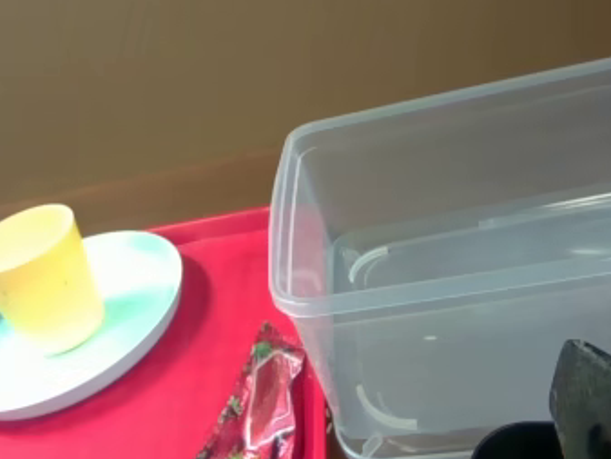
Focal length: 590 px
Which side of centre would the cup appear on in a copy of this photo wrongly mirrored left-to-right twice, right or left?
Left.
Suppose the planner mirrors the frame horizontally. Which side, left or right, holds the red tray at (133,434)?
Right.
